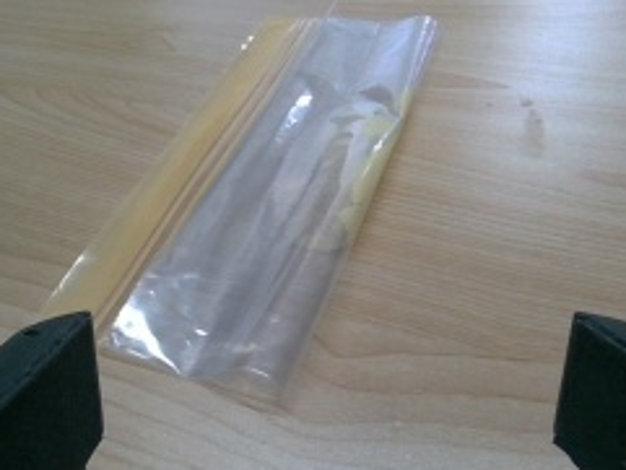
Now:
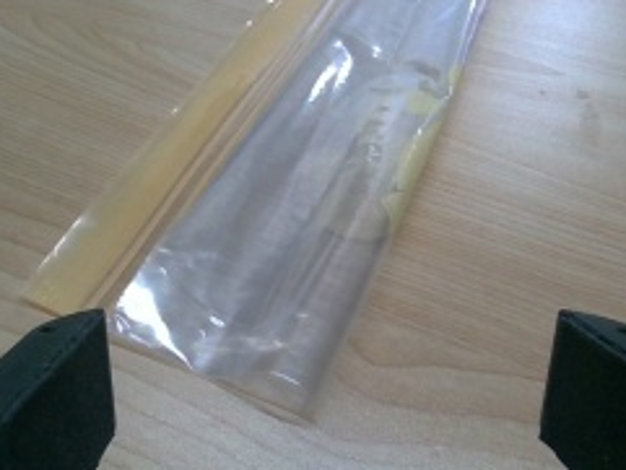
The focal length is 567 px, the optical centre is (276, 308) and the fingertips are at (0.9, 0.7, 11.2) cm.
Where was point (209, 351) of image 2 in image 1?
[194, 358]
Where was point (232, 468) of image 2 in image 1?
[216, 454]
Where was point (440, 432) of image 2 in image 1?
[398, 410]
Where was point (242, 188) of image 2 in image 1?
[219, 217]
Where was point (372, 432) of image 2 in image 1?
[338, 414]
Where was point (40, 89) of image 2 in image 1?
[45, 151]
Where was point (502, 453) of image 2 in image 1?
[455, 423]
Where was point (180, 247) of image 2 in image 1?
[166, 272]
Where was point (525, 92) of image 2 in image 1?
[474, 106]
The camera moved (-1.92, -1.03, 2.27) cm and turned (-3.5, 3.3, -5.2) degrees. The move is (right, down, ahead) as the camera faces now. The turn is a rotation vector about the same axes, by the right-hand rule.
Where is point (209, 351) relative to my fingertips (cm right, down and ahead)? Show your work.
Same point in image 1: (194, 358)
Lens distortion: small
Without the rotation = (194, 358) rotated by (3.5, -3.3, 5.2) degrees = (158, 314)
Shift in x = 158 - 209 = -51 px
Pixels from centre = 158 - 276 = -118 px
Depth = (focal length · move right - pixels from centre · move ahead) / shift = (567 · (-1.92) - (-118) · 2.27) / (-51) = (-1088.64 - (-267.86)) / (-51) = -820.78 / (-51) = 16.1 cm
Right of the camera = (x - centre x) · depth / focal length = (209 - 276) · 16.1 / 567 = -1.9 cm
Down from the camera = (y - centre y) · depth / focal length = (351 - 308) · 16.1 / 567 = 1.2 cm
From the fingertips = (right, down, depth) - fingertips = (-1.9, 1.2, 16.1) - (0.9, 0.7, 11.2) = (-2.8, 0.5, 4.9) cm
Between the fingers? no
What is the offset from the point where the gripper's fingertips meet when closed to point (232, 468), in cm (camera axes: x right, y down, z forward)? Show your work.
Same point in image 1: (216, 454)
Lens distortion: small
Without the rotation = (216, 454) rotated by (3.5, -3.3, 5.2) degrees = (172, 411)
Shift in x = 172 - 232 = -60 px
Pixels from centre = 172 - 276 = -104 px
Depth = (focal length · move right - pixels from centre · move ahead) / shift = (567 · (-1.92) - (-104) · 2.27) / (-60) = (-1088.64 - (-236.08)) / (-60) = -852.56 / (-60) = 14.2 cm
Right of the camera = (x - centre x) · depth / focal length = (232 - 276) · 14.2 / 567 = -1.1 cm
Down from the camera = (y - centre y) · depth / focal length = (468 - 308) · 14.2 / 567 = 4.0 cm
From the fingertips = (right, down, depth) - fingertips = (-1.1, 4.0, 14.2) - (0.9, 0.7, 11.2) = (-2.0, 3.3, 3.0) cm
Between the fingers? no
